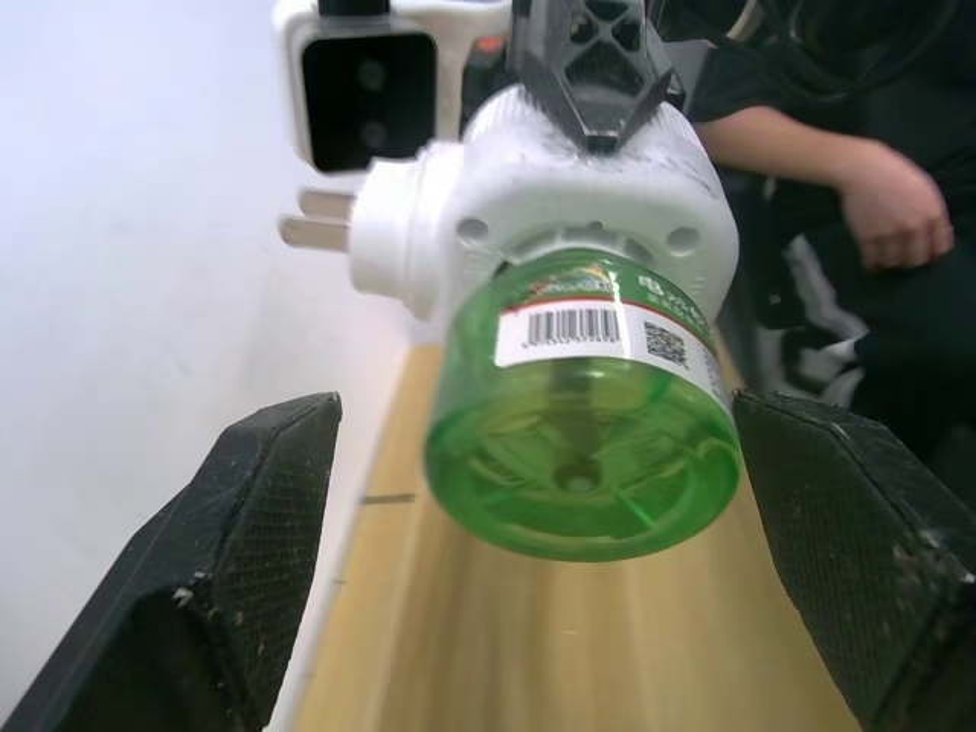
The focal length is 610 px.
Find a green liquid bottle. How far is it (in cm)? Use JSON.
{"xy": [584, 443], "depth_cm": 9.2}
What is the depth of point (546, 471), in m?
0.096
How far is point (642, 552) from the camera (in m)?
0.105
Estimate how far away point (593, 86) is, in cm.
11.4
